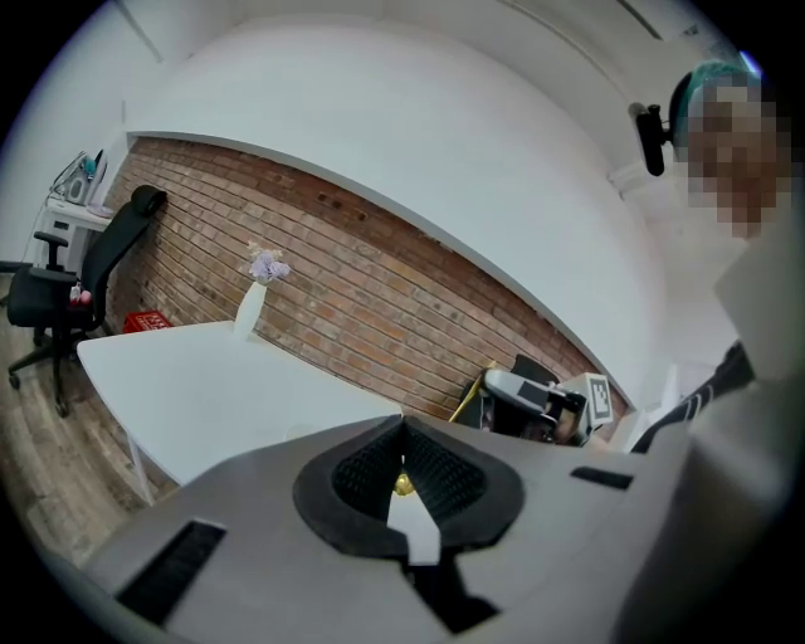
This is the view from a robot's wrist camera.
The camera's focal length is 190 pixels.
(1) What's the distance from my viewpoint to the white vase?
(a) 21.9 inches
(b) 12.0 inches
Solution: (a)
